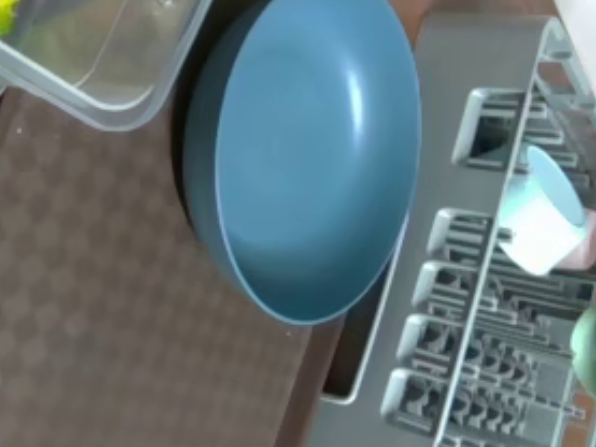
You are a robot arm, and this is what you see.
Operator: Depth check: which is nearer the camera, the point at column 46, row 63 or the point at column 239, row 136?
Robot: The point at column 46, row 63
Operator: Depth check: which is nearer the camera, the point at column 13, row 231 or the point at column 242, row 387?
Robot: The point at column 13, row 231
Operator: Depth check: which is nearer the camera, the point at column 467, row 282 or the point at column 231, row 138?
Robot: The point at column 231, row 138
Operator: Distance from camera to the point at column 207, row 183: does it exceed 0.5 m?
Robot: No
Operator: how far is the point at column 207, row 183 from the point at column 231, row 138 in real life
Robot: 0.065 m
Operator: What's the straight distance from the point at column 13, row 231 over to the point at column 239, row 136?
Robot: 0.149 m
